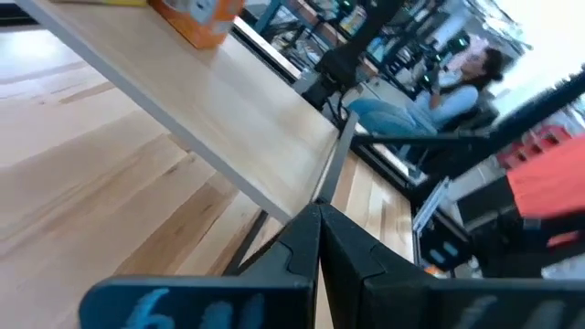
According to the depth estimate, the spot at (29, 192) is 265 millimetres from the camera.
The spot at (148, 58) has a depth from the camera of 247 millimetres.
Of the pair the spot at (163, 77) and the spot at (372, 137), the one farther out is the spot at (372, 137).
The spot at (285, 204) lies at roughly 236 millimetres from the camera.
